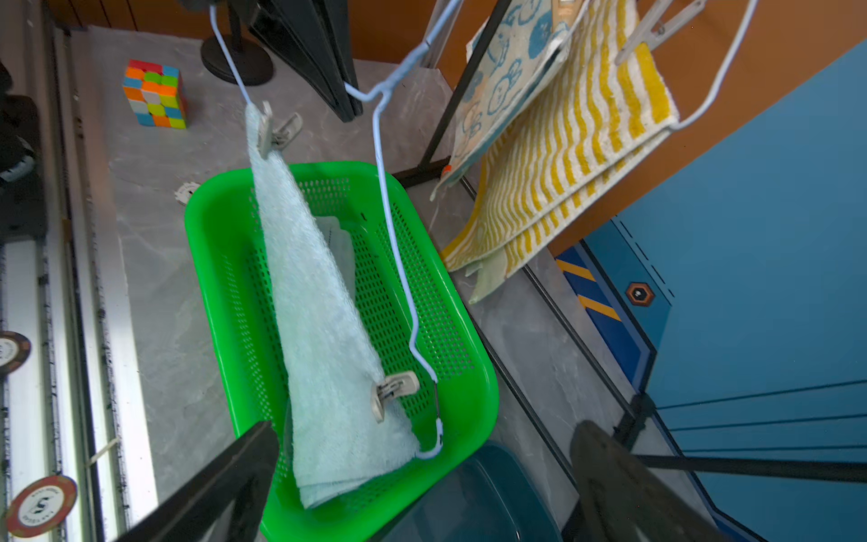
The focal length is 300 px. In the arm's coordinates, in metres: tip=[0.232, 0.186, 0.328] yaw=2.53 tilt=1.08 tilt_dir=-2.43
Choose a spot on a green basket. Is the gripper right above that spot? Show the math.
Green basket: at (484, 376)
Going straight down, the gripper lands at: (322, 456)
Error right in the picture ~ 0.176 m
Error up in the picture ~ 0.082 m
Picture right, in the arm's axes = (cos(yaw), sin(yaw)) = (cos(2.53), sin(2.53)) = (-0.819, 0.574)
Picture up, in the arm's axes = (-sin(yaw), cos(yaw)) = (-0.574, -0.819)
Move = error right * picture right + error up * picture up = 0.176 * (-0.819, 0.574) + 0.082 * (-0.574, -0.819) = (-0.191, 0.034) m
Target = tip + move = (0.232, 0.186) + (-0.191, 0.034) = (0.041, 0.220) m
Length of the move = sqrt((-0.191)**2 + 0.034**2) = 0.194 m
Lined up (within 0.02 m)? 0.194 >= 0.02, so no
